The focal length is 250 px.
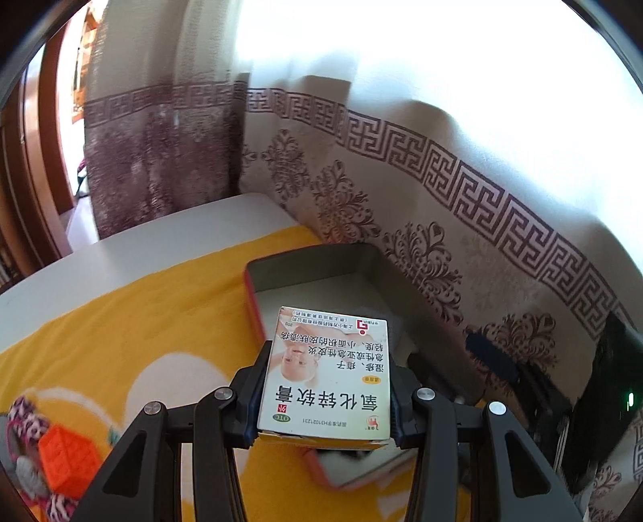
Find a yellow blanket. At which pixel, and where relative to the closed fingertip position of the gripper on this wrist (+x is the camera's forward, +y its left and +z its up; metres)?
[140,321], offset (0.103, 0.222, -0.012)

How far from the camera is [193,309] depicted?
0.264 m

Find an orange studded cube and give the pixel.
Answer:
(66, 462)

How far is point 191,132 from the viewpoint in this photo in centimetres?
32.1

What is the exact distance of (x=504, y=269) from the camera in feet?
0.569

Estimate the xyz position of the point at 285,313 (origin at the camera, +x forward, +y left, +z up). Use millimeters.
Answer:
(93, 15, -12)

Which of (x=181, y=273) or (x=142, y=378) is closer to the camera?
(x=142, y=378)

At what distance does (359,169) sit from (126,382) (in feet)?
1.152

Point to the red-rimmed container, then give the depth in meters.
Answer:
(251, 297), 0.226 meters

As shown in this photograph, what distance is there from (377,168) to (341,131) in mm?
62

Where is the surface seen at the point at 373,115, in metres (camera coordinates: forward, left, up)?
(0.212, -0.050, 0.175)

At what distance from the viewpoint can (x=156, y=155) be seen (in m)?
0.370

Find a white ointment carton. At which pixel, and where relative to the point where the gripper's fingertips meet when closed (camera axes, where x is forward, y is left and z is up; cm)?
(328,374), offset (-5.1, -0.1, 0.4)

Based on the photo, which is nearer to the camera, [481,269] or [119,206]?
[481,269]

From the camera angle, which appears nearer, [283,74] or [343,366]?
[343,366]

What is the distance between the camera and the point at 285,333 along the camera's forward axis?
8.8 centimetres

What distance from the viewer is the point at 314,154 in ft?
1.094

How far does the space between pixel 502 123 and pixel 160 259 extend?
439 millimetres

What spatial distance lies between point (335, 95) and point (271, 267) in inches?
9.34

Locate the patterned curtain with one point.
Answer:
[402, 201]

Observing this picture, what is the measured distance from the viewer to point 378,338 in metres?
0.092

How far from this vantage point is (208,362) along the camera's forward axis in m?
0.224
